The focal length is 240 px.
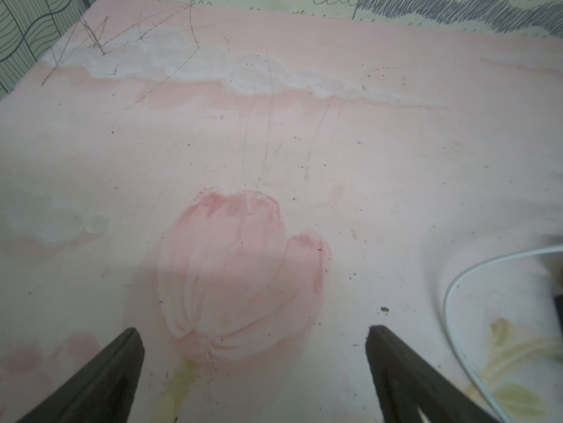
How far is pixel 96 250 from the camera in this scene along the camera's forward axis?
14.5cm

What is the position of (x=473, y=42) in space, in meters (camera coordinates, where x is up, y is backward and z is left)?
(0.199, -0.323, -0.238)

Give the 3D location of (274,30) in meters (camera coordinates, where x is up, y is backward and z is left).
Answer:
(0.216, -0.297, 0.010)

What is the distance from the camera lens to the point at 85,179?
16.7 centimetres

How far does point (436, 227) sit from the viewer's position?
186mm

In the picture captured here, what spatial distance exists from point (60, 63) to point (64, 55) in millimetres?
13

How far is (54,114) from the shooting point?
193mm

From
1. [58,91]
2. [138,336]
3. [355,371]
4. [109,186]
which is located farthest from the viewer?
[58,91]

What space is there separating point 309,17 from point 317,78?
130 millimetres

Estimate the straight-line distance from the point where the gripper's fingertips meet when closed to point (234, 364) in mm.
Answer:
47

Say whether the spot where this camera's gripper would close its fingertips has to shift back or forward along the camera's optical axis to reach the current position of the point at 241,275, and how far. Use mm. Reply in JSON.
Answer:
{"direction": "forward", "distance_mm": 55}

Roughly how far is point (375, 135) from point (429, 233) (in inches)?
3.61

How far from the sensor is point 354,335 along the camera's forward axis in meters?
0.144

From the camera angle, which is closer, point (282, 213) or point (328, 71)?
point (282, 213)

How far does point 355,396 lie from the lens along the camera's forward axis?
0.131 meters

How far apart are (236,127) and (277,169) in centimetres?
5.6

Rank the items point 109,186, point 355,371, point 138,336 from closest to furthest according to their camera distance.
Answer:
point 138,336
point 355,371
point 109,186

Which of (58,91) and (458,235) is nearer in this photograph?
(458,235)

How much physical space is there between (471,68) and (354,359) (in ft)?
1.076

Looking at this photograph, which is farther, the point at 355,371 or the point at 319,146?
the point at 319,146

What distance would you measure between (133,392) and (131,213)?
0.360 ft

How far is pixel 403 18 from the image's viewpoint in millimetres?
353

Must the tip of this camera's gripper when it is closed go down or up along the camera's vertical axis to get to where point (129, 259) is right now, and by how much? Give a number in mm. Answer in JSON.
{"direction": "up", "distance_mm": 19}

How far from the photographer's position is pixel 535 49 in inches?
12.88

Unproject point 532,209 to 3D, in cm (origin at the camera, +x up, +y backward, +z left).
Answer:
(0.2, -20.4, -19.0)

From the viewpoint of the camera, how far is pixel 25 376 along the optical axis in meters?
0.111

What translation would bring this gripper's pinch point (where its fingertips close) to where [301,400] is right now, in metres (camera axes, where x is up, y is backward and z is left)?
(-0.042, -0.030, -0.020)
